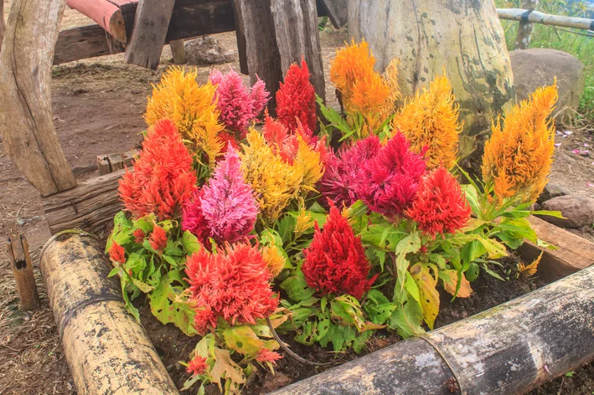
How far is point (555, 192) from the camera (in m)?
3.357
